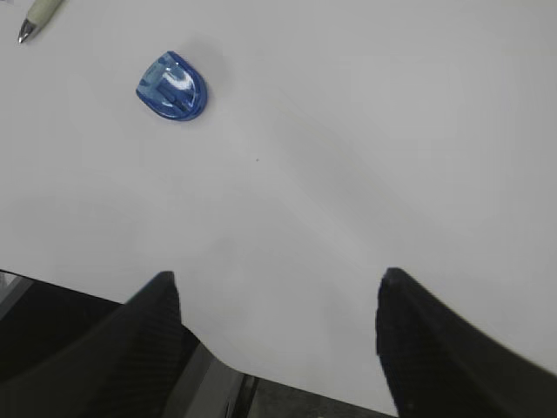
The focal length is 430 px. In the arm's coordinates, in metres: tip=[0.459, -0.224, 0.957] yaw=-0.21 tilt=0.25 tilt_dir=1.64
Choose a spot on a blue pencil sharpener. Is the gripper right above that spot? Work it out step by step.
Blue pencil sharpener: pixel (172, 89)
Where the gripper would land: (288, 183)
Gap right in the image ≈ -0.072 m
Gap up in the image ≈ 0.061 m
Image right, in the arm's axes = (cos(yaw), sin(yaw)) = (cos(-0.21), sin(-0.21)) = (0.978, -0.208)
Image up, in the arm's axes = (-sin(yaw), cos(yaw)) = (0.208, 0.978)
Move = gap right × image right + gap up × image up = -0.072 × (0.978, -0.208) + 0.061 × (0.208, 0.978) = (-0.058, 0.075) m
New position = tip + move = (0.459, -0.224) + (-0.058, 0.075) = (0.401, -0.149) m
Distance to move = √((-0.058)² + 0.075²) = 0.095 m
Lined up (within 0.02 m)? 0.095 ≥ 0.02, so no
